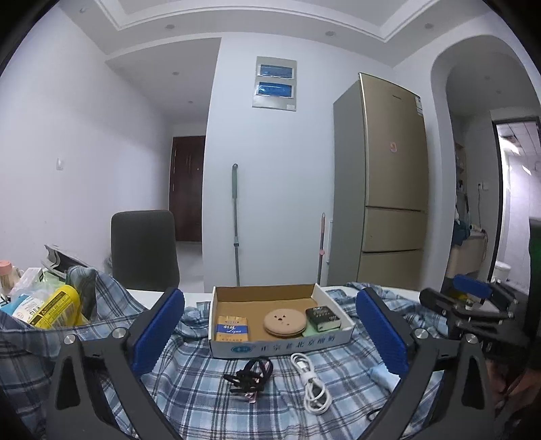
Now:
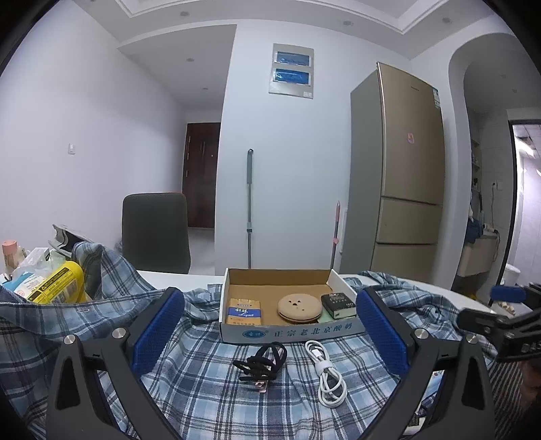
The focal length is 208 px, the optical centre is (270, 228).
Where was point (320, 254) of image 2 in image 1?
[306, 266]
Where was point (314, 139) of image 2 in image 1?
[297, 152]
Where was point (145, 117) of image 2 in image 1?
[131, 131]
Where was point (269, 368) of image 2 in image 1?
[257, 380]
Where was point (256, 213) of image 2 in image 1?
[242, 227]
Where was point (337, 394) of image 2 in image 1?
[321, 402]
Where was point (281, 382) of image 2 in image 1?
[269, 393]
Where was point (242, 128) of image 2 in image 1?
[227, 143]
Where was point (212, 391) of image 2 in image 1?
[206, 403]
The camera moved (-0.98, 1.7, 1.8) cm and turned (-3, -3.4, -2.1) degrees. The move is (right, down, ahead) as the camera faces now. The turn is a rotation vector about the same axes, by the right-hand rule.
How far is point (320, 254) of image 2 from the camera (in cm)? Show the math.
In image 1: (306, 266)
Lens distortion: small
Without the rotation = (306, 266) rotated by (3, 3.4, 2.1) degrees = (317, 257)
Disparity in x = 317 - 320 = -3 px, too small to triangulate
Estimated depth ≈ 154.0 cm
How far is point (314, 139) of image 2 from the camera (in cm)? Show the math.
In image 1: (297, 152)
Lens distortion: too large to triangulate
Estimated depth ≈ 137.3 cm
